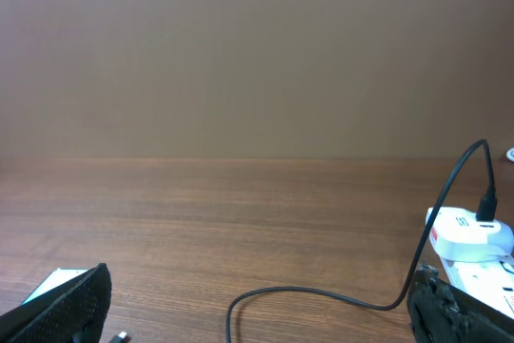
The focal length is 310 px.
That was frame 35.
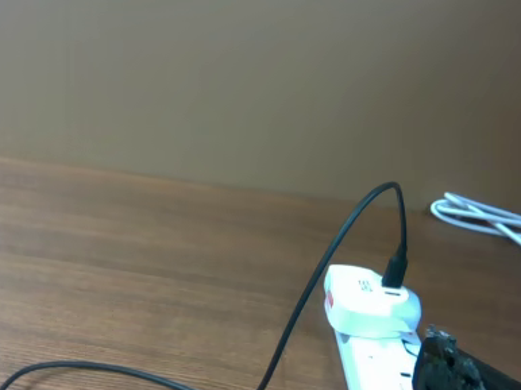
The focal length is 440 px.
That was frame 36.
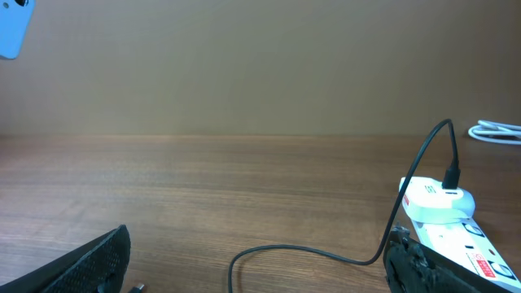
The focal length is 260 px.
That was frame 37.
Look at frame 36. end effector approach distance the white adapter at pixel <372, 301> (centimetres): 20.1
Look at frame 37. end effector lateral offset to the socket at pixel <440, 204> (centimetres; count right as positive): +20.7
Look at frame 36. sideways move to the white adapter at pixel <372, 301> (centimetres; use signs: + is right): +12.7
